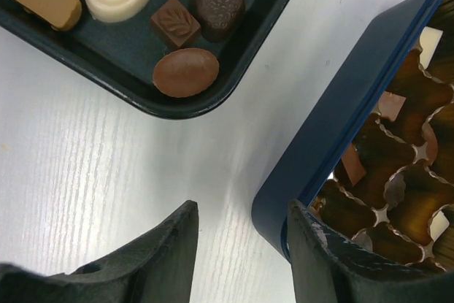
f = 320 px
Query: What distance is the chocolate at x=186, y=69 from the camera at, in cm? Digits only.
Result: 16.9
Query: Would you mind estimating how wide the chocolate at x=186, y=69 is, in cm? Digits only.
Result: 3.4
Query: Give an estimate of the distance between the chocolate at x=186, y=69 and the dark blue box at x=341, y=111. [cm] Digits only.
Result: 8.7
